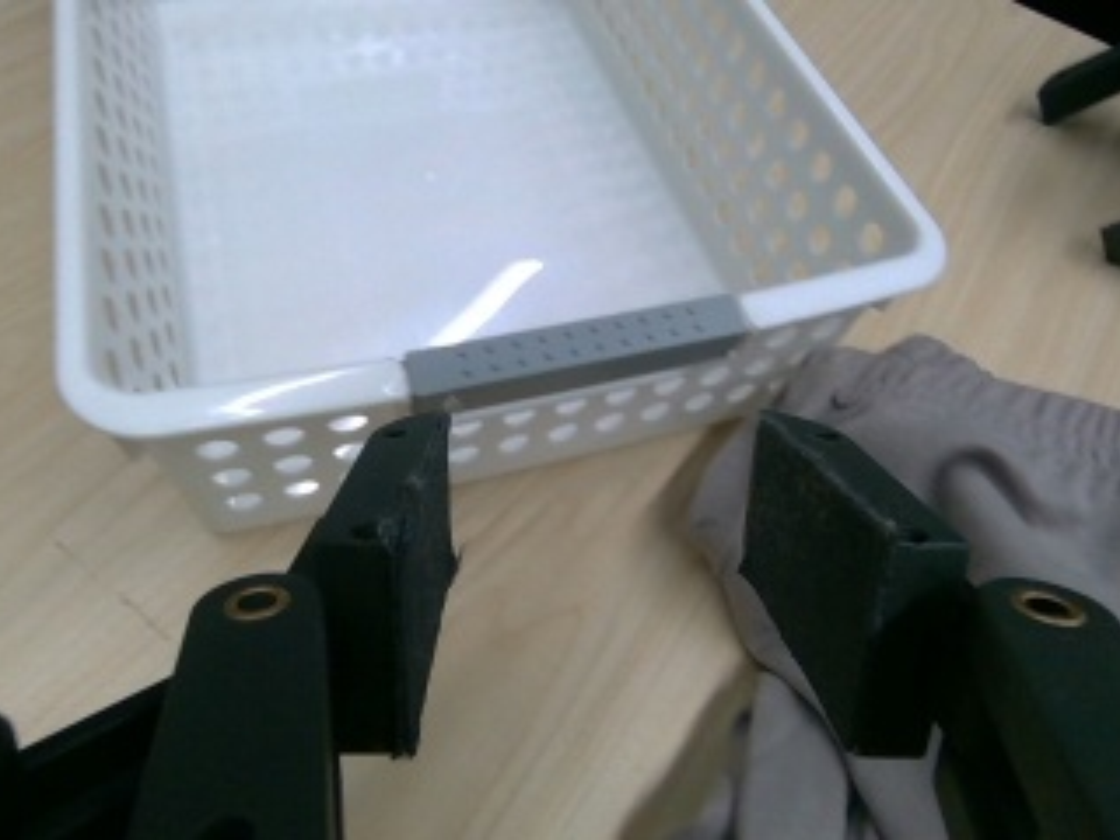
If one sentence says the grey garment @ 1100,498 is not left of centre and another says the grey garment @ 1100,498 is not right of centre, which sentence is correct, the second or the first? Answer in JSON.
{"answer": "the first"}
For a person standing where the camera is and facing the same way, which hand, left or right, is nearer to the grey garment @ 1100,498? Answer in JSON.
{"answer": "right"}
